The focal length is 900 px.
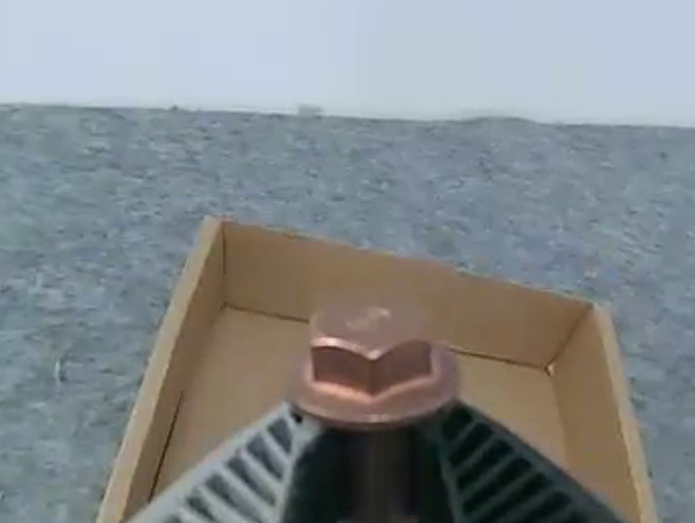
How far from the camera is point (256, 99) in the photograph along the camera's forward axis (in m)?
0.578

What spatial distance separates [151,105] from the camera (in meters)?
0.566

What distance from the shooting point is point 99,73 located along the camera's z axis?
1.788ft

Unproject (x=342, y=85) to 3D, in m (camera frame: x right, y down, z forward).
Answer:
(-0.003, -0.112, 0.586)

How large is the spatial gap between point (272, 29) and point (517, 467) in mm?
475

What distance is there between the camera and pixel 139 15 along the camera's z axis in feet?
1.736

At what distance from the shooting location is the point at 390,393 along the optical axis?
115 mm

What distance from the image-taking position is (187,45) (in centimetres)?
54.3

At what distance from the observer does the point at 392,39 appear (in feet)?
1.875

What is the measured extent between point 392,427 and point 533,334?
0.323 m

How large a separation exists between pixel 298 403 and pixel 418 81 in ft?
1.651

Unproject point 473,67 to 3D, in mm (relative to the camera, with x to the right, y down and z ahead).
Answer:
(83, -129, 601)

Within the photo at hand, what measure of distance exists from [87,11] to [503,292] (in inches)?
11.14

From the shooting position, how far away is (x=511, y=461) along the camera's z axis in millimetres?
105

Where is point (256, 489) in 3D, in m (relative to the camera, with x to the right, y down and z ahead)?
(-0.011, 0.026, 0.106)

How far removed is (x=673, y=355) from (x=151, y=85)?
33.9 cm

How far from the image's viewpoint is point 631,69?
0.636 meters
